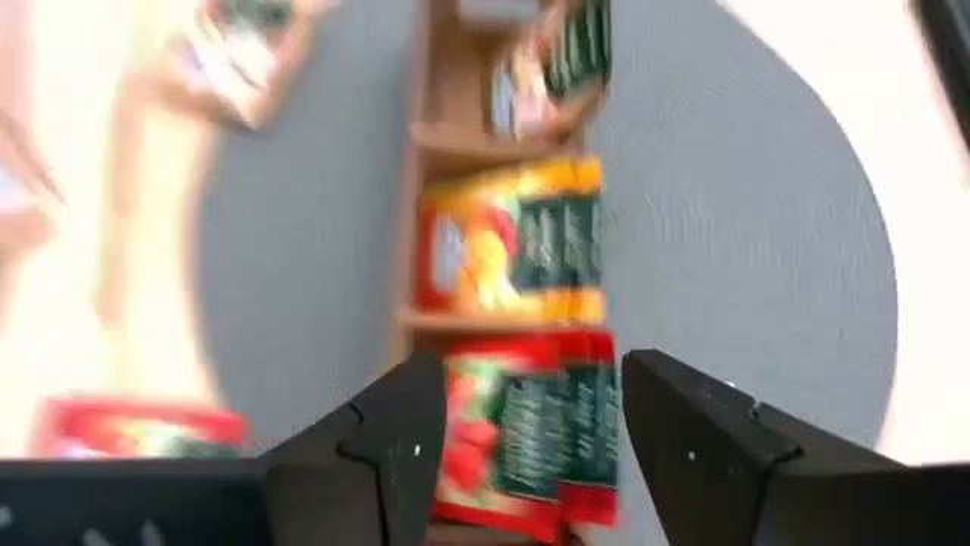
How far are the pincers' tips from the red tea packet at pixel (522,428) in millimetres? Leave out the unit.
71
What about the orange packet at pixel (513,241), within 50 mm of the jaw tips? Write 1 for yes and 0 for no.
0
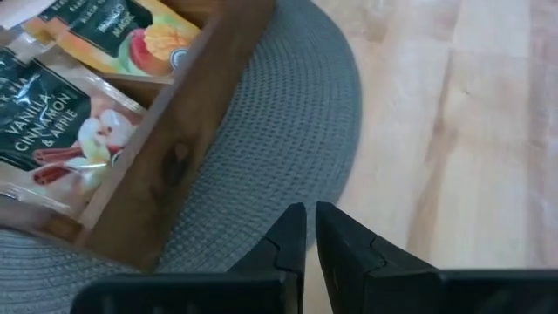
How far are the pincers' tips from the pale packet at pixel (52,131) in millimetres? Leave out the unit.
117
